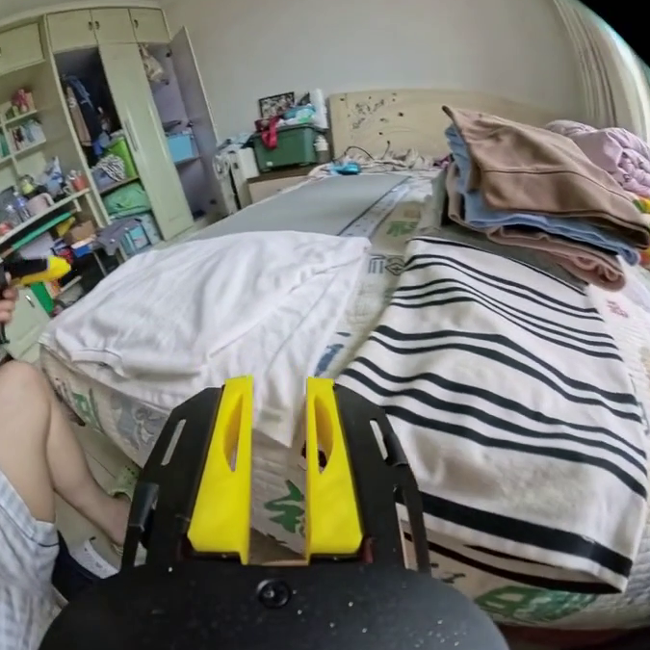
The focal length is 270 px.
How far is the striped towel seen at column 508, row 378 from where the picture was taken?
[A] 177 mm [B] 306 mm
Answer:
A
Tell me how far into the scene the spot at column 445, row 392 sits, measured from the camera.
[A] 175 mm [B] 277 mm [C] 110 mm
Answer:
A
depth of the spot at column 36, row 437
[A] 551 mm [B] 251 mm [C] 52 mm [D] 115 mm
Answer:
B
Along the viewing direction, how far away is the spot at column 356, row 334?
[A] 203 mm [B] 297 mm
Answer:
B
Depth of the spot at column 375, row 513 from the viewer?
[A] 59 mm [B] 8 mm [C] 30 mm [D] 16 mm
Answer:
A
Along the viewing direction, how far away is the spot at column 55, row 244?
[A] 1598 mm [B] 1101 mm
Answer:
A
